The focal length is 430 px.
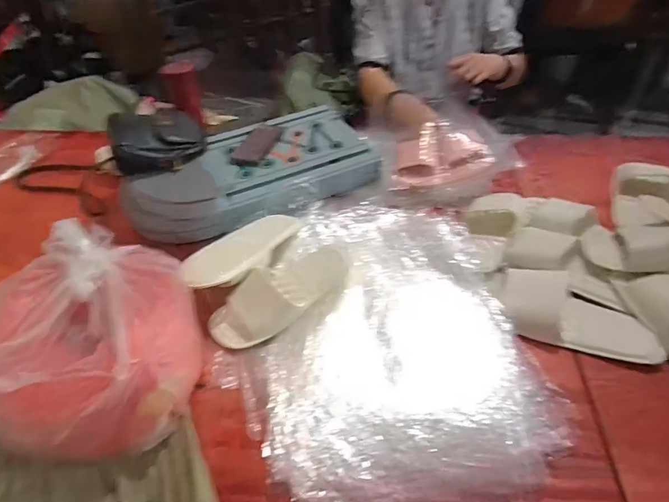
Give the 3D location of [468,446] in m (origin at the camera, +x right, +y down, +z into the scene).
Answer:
(0.158, 0.232, 0.518)

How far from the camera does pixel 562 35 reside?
1.85m

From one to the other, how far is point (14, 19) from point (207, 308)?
181.6 centimetres

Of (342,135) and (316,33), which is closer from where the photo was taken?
(342,135)

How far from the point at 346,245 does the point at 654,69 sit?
2.03 m

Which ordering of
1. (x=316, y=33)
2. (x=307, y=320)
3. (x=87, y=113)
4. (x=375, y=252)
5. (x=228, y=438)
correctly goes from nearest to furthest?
1. (x=228, y=438)
2. (x=307, y=320)
3. (x=375, y=252)
4. (x=87, y=113)
5. (x=316, y=33)

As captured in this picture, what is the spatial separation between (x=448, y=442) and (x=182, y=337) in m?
0.37

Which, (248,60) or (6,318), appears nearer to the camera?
(6,318)

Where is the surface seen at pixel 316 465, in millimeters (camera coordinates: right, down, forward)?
(-22, 254, 510)

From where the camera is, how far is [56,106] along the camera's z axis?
135.6 centimetres

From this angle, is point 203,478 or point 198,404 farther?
point 198,404

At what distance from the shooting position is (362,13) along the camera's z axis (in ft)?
3.66

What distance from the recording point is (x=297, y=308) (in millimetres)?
653

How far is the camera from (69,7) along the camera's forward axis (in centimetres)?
207.2

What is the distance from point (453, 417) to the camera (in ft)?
1.74

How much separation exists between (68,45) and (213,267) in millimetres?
2041

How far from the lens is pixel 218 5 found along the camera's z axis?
96.60 inches

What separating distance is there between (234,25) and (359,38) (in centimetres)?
168.6

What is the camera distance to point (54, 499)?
1.680 ft

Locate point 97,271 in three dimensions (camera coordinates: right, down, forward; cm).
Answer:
(-32.7, 2.8, 58.0)

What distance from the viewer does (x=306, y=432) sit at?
0.54 metres

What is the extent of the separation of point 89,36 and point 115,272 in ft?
7.04

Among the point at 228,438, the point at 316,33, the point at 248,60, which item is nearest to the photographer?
the point at 228,438
